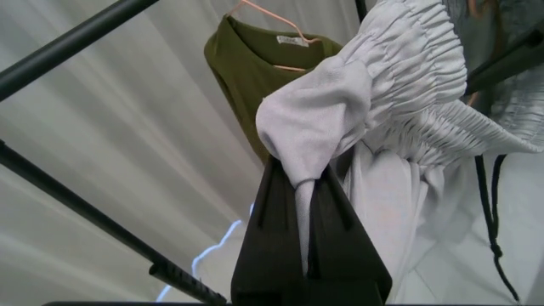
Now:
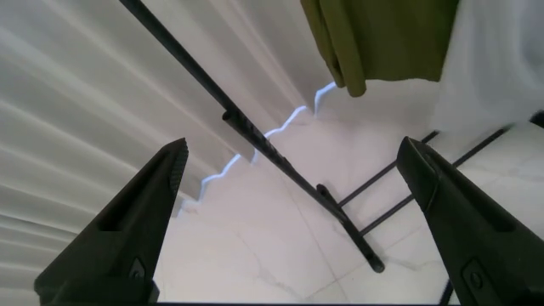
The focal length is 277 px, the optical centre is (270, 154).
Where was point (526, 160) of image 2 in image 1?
[433, 253]
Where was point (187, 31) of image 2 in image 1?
[117, 165]
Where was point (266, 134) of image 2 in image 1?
[203, 253]
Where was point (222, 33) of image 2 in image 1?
[153, 164]
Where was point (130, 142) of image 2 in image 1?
[41, 288]
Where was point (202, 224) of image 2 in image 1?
out of view
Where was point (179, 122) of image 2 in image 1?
[106, 255]
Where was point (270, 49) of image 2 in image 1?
[201, 174]
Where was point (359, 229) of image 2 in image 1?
out of view
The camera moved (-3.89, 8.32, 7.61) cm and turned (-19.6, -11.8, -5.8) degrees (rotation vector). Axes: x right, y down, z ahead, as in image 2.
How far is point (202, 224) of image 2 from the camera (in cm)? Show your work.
In image 1: out of view, so can't triangulate
Estimated depth ~ 146.3 cm
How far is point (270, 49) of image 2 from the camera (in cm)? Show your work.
In image 1: (201, 174)
Lens distortion: small
Corrected for the turn = (201, 174) rotated by (19.6, 11.8, 5.8) degrees = (262, 74)
Parallax in y = 74 - 49 = 25 px
Pixels from centre = 74 - 154 = -80 px
Depth = (focal length * move down - pixels from centre * move ahead) / parallax = (277 * 8.32 - (-80) * 7.61) / 25 = (2304.64 - (-608.8)) / 25 = 2913.44 / 25 = 116.5 cm
